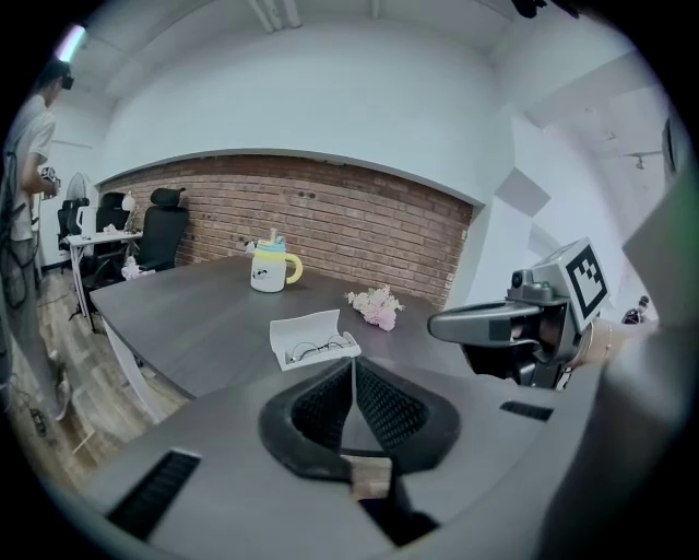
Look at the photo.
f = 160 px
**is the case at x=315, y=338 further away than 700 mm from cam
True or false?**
false

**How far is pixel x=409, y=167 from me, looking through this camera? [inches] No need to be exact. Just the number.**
31

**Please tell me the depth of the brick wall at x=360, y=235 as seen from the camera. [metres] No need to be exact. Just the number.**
1.00

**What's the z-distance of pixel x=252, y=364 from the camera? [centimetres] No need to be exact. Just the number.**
24

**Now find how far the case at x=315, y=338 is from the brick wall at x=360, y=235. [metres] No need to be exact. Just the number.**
0.78

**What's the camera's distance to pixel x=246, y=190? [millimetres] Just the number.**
929

